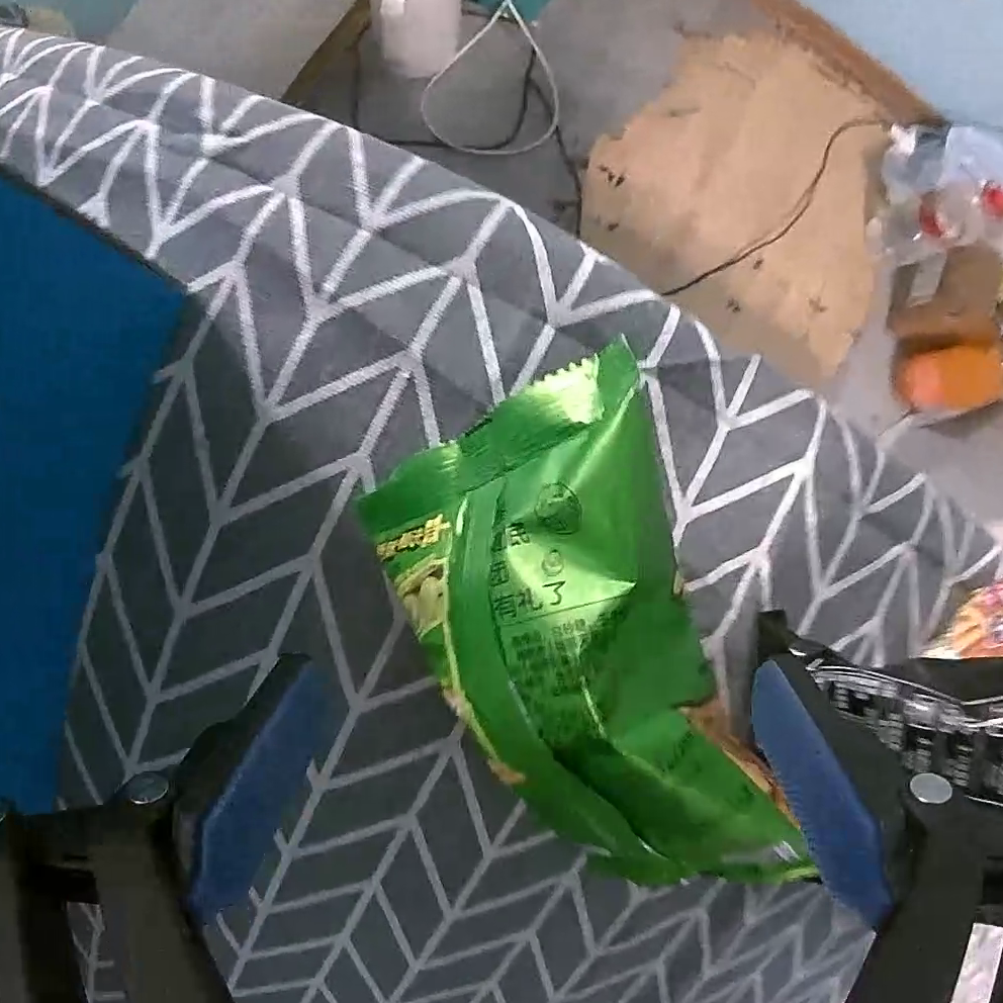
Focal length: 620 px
1. Considering only the vertical axis of the image, is the grey chevron cloth at column 419, row 958 down or up from the green bag at column 526, row 551?
Down.
2. If the grey chevron cloth at column 419, row 958 were pushed to the green bag at column 526, row 551, would it move closer to the viewer or farther from the viewer?
Closer.
3. Does the green bag at column 526, row 551 exceed the width that fits between gripper fingers opened to 1 in?
Yes.
